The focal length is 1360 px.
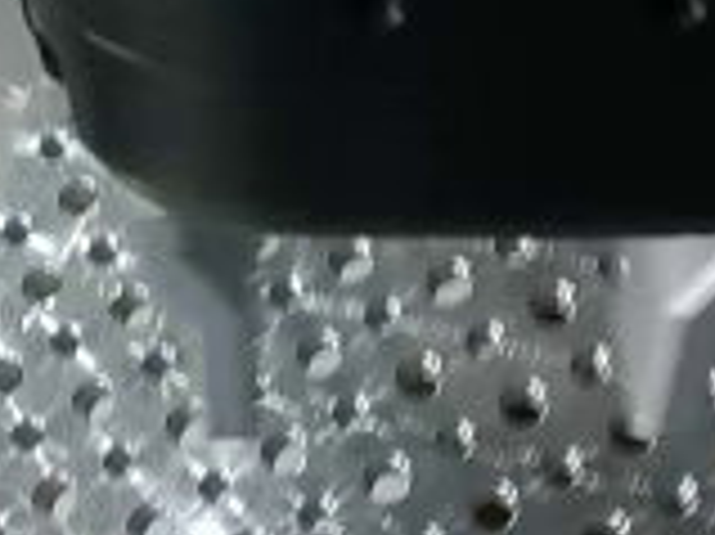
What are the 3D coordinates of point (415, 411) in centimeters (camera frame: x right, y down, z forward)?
(1.1, 2.7, 25.4)

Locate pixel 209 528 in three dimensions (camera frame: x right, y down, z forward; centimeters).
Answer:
(-2.8, 4.9, 25.3)

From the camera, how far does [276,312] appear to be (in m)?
0.268

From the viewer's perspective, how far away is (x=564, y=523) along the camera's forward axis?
241mm

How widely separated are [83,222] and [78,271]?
0.011m

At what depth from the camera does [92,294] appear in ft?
0.907

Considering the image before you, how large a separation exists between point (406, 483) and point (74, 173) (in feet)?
0.326

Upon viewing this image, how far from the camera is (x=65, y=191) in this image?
0.287m

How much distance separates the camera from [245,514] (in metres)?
0.253

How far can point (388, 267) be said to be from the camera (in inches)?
10.52

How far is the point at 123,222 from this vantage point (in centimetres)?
28.2

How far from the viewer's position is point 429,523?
0.246 m

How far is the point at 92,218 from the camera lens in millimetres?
283

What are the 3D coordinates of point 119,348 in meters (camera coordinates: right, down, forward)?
(-0.047, 0.016, 0.271)

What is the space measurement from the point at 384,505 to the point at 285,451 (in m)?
0.022
